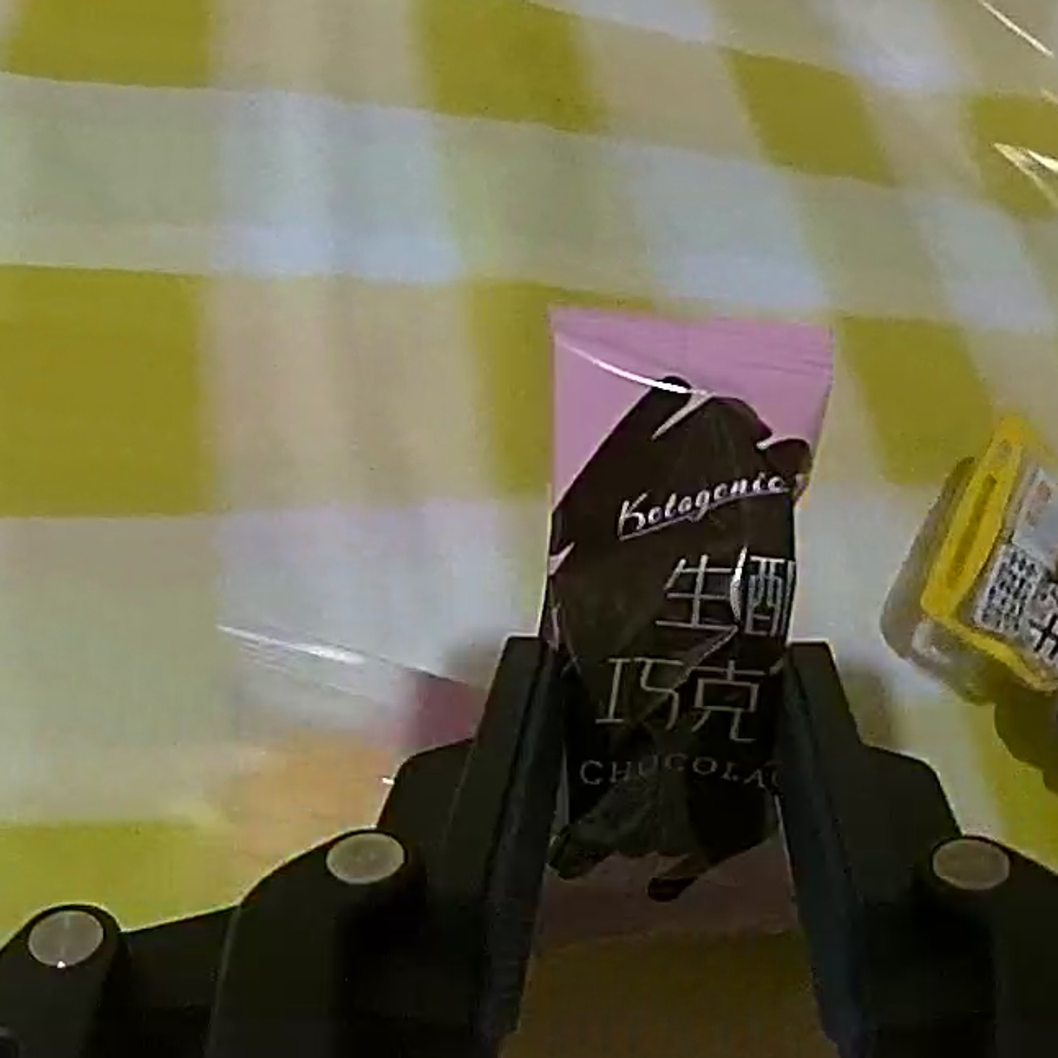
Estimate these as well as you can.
In the photo, the pink-and-black chocolate packet at column 680, row 574 appears, relative to the yellow snack pouch at column 1040, row 590, more to the left.
Pushing the pink-and-black chocolate packet at column 680, row 574 to the yellow snack pouch at column 1040, row 590 moves it, in depth from the camera, farther
